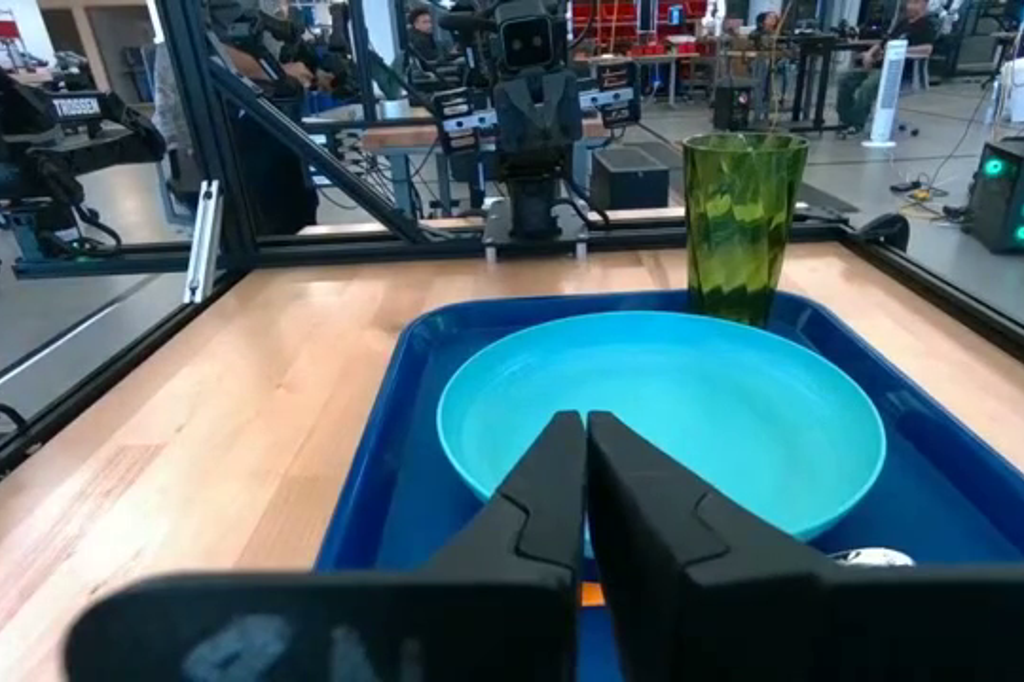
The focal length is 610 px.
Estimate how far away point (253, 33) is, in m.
1.828
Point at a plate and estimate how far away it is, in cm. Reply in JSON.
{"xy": [738, 400], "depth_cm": 39.6}
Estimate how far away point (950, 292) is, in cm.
54.6
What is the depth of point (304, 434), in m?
0.411
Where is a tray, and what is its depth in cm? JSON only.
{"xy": [954, 508], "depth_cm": 31.8}
